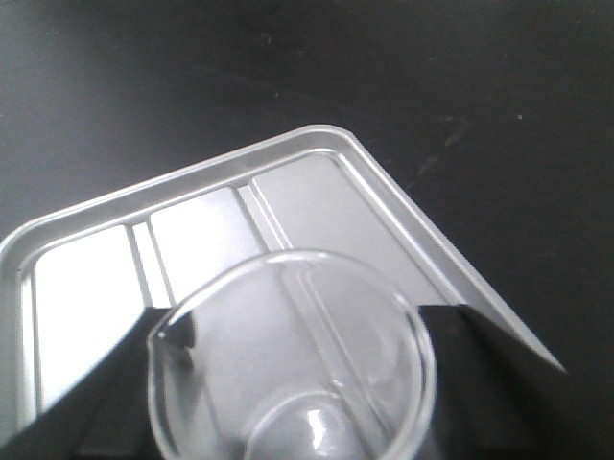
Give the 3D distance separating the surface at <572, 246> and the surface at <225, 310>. 0.122 m.
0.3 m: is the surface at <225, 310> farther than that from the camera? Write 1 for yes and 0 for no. 0
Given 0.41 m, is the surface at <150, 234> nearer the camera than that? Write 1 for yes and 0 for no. 1
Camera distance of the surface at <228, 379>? 0.123 m.
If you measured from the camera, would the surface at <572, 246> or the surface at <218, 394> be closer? The surface at <218, 394>.
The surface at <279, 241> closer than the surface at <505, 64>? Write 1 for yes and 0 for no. 1
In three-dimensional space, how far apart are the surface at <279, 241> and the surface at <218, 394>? 0.067 m.
